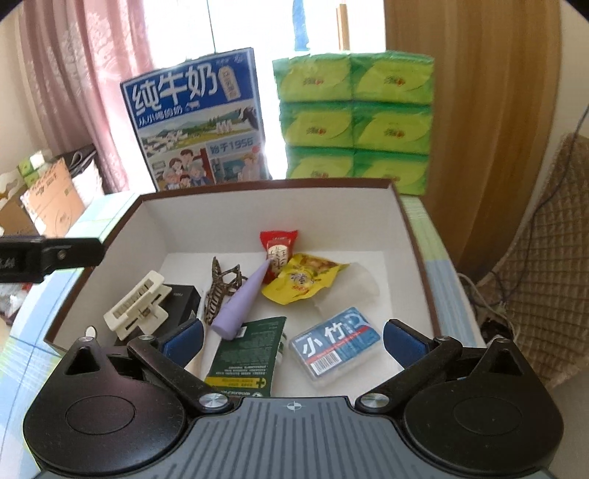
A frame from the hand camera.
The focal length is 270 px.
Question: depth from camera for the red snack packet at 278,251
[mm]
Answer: 347 millimeters

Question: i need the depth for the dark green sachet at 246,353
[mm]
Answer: 260 millimeters

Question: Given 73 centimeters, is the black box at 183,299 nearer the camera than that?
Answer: yes

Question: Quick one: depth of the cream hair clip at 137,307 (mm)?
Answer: 252 millimeters

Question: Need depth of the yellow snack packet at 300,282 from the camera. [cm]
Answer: 32.0 centimeters

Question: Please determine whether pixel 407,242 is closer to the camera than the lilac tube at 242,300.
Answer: yes

